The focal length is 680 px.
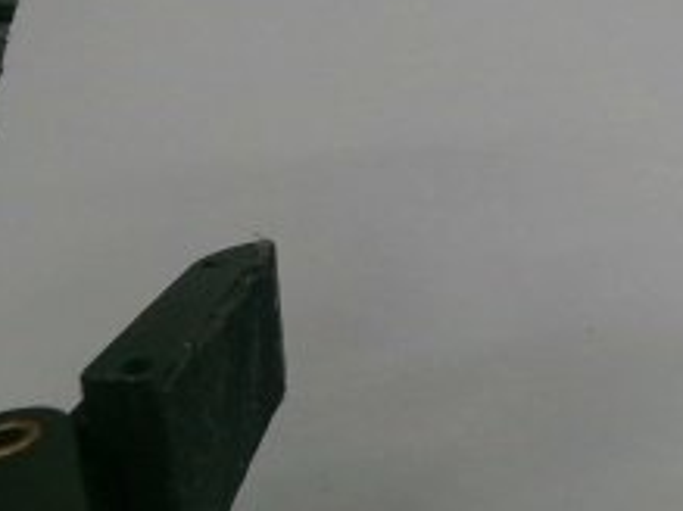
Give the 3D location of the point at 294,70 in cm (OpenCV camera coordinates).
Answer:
(-1.4, -5.8, 21.5)

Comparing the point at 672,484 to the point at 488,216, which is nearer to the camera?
the point at 672,484

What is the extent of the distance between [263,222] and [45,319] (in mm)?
54

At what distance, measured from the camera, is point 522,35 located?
0.730 ft

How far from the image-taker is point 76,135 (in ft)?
0.660

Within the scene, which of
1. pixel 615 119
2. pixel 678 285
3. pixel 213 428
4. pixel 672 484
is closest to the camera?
pixel 213 428

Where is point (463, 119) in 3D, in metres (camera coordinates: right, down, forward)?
(0.037, -0.041, 0.201)

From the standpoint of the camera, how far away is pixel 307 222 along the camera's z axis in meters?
0.180

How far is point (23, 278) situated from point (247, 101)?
0.078m

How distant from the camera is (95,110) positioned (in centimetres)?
20.7

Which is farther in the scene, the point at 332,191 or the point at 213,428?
the point at 332,191

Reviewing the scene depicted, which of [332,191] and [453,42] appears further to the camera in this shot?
[453,42]

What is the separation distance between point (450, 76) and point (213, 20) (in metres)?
0.081

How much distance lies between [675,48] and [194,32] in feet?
0.529

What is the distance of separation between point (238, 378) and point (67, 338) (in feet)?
0.303

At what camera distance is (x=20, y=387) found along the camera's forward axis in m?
0.158

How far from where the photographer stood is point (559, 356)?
155 mm

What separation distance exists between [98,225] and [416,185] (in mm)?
83

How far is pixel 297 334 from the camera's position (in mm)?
162

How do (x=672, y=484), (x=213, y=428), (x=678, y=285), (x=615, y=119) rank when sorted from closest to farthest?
(x=213, y=428) → (x=672, y=484) → (x=678, y=285) → (x=615, y=119)

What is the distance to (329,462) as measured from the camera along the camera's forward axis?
5.68 inches

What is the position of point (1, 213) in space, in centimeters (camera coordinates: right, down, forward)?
(-8.5, -1.1, 18.6)

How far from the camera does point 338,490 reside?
14.1cm
